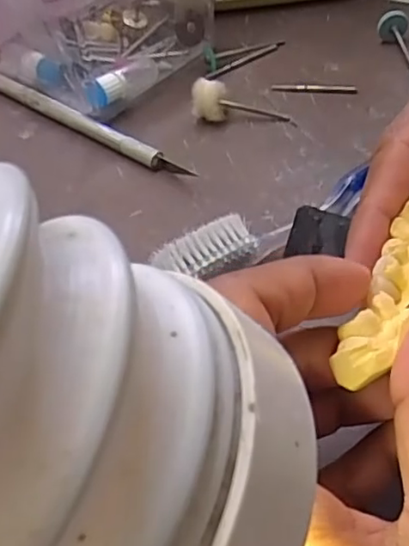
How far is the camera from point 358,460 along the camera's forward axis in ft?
0.47

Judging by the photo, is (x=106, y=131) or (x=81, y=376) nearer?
(x=81, y=376)

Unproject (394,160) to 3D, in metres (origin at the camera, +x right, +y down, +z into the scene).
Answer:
(0.053, -0.031, 0.160)

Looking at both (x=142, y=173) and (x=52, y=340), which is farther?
(x=142, y=173)

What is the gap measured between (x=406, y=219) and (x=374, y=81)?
0.515ft

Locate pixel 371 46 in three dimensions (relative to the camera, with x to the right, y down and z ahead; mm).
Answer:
(90, -121, 314)

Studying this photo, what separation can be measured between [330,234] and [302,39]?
152 millimetres

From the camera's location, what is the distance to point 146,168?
0.889 feet

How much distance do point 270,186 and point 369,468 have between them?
0.459 ft

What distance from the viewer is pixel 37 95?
0.31 meters

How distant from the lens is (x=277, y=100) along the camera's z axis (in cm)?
29.3

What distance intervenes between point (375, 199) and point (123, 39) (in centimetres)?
21.9

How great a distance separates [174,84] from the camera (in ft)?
1.02

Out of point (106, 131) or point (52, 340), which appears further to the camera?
point (106, 131)

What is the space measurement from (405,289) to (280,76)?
186 mm

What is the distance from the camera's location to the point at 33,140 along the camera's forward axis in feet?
0.98

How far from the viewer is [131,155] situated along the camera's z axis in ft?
0.90

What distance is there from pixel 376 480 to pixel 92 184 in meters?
0.18

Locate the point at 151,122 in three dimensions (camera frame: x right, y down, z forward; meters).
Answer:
(-0.022, -0.070, 0.296)

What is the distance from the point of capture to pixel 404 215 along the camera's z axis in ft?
0.52

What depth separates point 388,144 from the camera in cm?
16.2
